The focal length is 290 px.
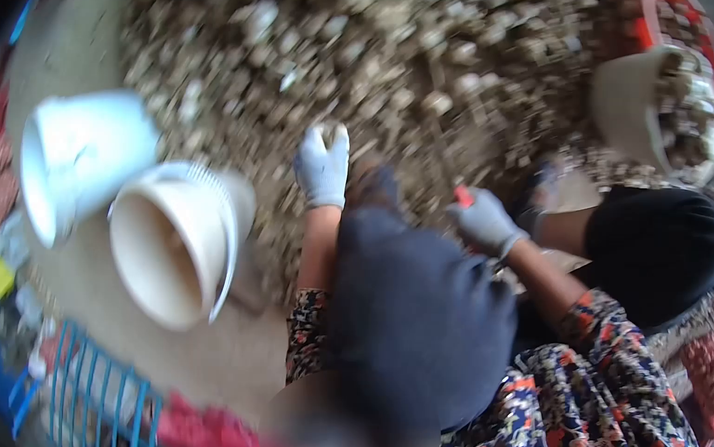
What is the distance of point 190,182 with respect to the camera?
475mm

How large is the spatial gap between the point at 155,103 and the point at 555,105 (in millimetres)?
864

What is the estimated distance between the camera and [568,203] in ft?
1.65

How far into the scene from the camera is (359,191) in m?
0.56

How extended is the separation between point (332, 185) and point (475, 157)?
30.9 centimetres

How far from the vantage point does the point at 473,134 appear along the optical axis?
1.675 feet

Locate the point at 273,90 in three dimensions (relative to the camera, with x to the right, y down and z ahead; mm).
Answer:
(-162, -254, 487)

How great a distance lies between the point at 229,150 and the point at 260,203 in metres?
0.15

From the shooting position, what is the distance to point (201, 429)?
1.15m

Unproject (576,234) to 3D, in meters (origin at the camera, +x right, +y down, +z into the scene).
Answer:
(0.346, 0.009, 0.356)

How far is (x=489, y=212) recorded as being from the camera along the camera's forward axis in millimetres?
345

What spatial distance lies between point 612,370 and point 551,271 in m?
0.14

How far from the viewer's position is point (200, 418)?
1.16 metres

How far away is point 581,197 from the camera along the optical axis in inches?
19.39

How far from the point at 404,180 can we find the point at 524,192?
242 mm

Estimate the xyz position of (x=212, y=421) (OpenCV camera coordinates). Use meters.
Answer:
(-0.838, 1.044, 1.144)

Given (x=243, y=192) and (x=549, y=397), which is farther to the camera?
(x=243, y=192)

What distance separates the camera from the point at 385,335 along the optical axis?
0.13m

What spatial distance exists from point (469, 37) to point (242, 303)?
859 mm
